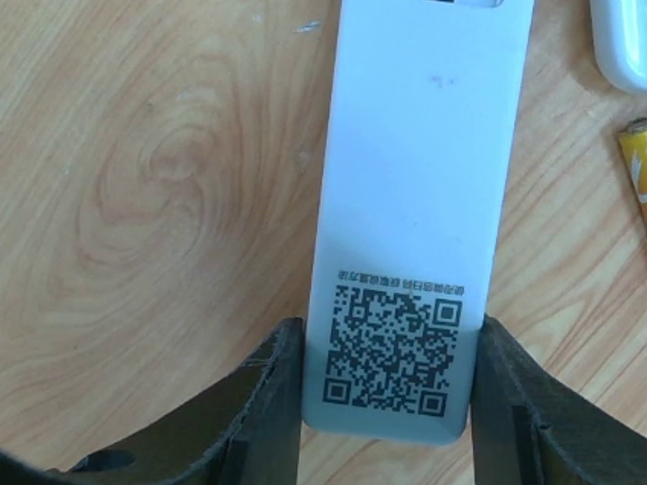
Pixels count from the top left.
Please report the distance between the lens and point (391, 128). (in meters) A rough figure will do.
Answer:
0.12 meters
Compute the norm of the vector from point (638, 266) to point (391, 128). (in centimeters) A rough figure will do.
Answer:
7 centimeters
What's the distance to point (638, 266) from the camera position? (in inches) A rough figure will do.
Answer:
6 inches
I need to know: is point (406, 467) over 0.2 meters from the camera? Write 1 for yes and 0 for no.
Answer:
0
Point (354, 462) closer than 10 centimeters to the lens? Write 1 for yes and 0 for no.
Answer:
1
